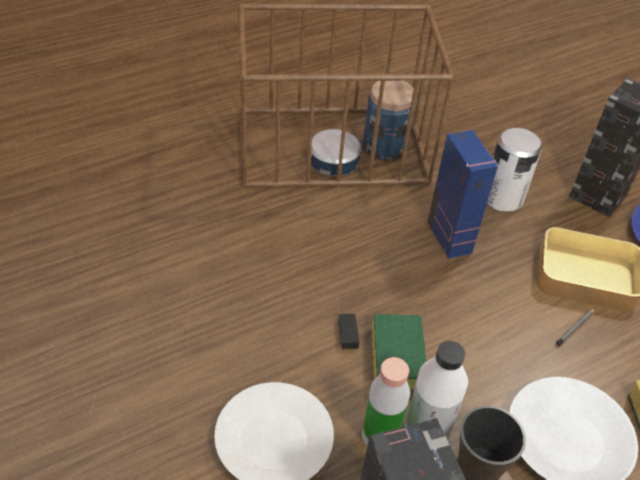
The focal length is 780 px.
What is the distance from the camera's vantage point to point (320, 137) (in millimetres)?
1274

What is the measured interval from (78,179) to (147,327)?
12.63 inches

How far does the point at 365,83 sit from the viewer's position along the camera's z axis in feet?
4.739

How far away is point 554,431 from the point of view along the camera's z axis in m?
0.958

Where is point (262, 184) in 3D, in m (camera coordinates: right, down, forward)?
(-0.091, -0.088, 1.228)

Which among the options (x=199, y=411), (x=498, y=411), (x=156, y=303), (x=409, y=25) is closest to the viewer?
(x=498, y=411)

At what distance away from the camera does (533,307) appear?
1098mm

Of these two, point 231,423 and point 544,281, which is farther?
point 544,281

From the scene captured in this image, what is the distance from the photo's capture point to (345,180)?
1242mm

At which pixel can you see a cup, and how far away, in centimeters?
(489,443), 92.7 centimeters

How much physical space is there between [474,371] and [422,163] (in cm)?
40.2

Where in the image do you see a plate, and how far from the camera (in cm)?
(574,431), 96.0 cm

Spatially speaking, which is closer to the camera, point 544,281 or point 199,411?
point 199,411

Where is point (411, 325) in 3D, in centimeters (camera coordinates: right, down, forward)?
(12.1, 11.3, 102.7)

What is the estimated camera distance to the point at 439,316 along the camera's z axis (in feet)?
3.533

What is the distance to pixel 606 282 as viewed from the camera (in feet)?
3.720

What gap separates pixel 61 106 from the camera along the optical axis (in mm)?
1347

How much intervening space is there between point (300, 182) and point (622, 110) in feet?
1.604

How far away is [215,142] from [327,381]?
499mm
